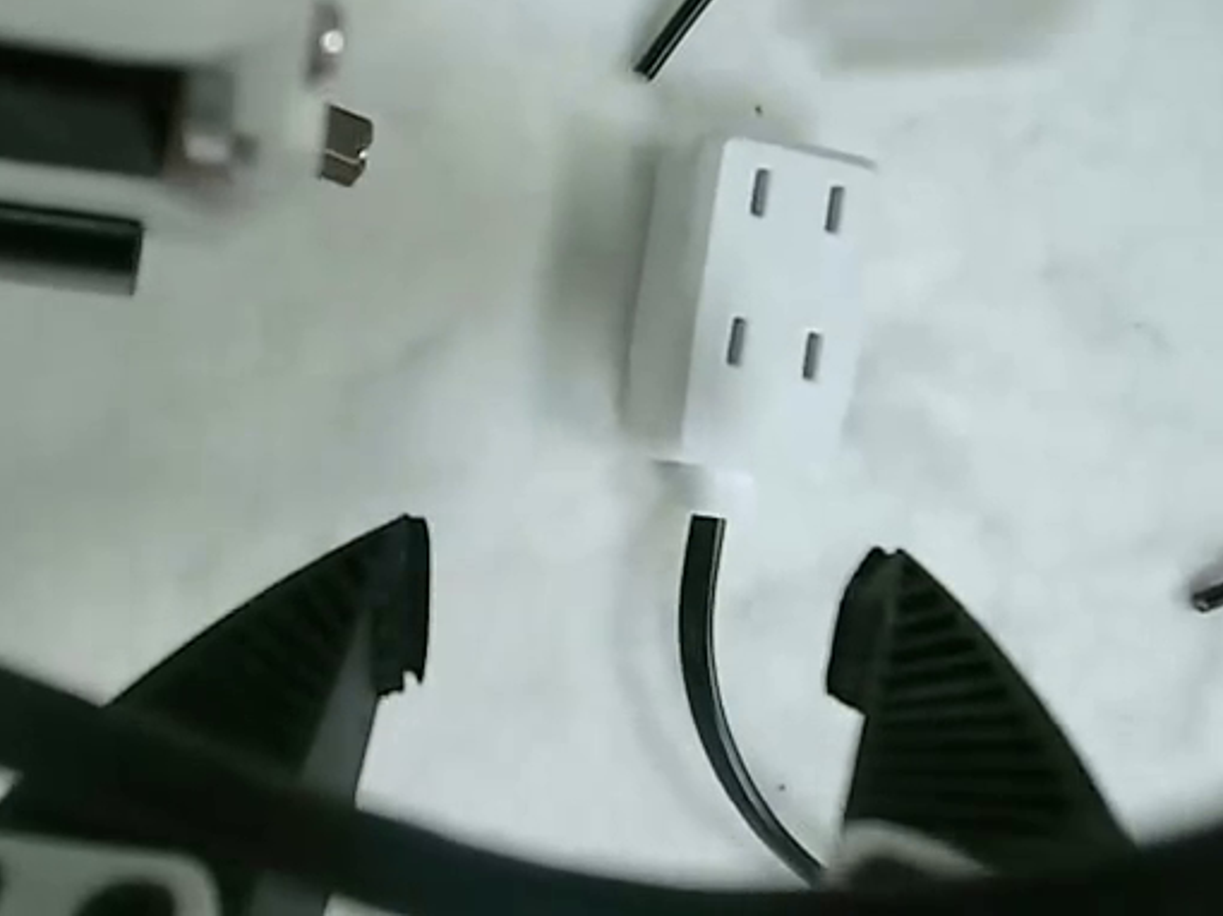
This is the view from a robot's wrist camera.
Q1. Roughly how long would you say the white plug @ 744,351 is?
[A] 78 mm
[B] 135 mm
[C] 46 mm
A1. [C]

Q2. I need the width of the white plug @ 744,351.
[A] 60 mm
[B] 31 mm
[C] 117 mm
A2. [B]

